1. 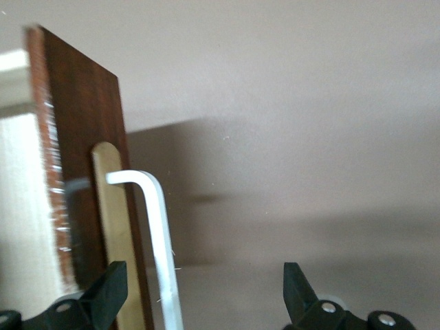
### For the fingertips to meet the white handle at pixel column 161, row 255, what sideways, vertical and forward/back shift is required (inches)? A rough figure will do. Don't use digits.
one inch left; zero inches up; zero inches back

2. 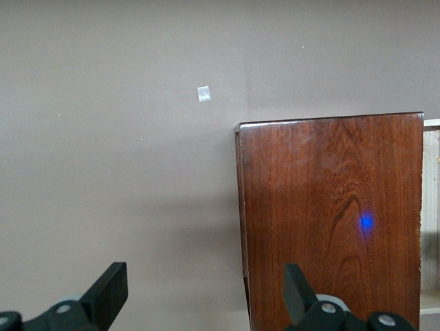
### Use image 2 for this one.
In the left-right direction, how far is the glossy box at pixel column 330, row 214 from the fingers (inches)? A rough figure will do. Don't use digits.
seven inches right

